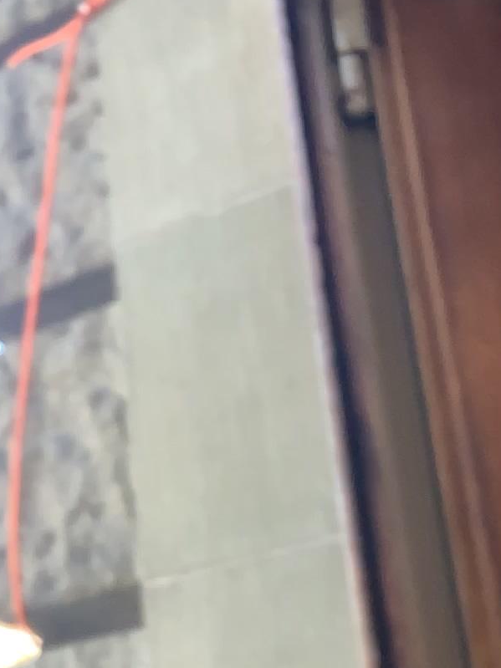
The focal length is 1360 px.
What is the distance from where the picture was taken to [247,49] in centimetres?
195

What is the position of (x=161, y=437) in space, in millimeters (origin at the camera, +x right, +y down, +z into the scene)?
(-122, 141, 1839)

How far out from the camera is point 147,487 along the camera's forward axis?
6.00 feet

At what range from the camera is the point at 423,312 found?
149cm

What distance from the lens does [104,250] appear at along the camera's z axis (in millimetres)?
2078

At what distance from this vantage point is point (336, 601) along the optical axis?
1635 mm

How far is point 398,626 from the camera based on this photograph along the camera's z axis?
142cm

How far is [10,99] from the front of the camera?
2290 mm

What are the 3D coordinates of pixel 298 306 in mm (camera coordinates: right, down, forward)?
(61, -35, 1750)

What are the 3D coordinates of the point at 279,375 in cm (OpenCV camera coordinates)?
(4, 5, 177)

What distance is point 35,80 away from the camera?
226 centimetres

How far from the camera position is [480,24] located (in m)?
1.61
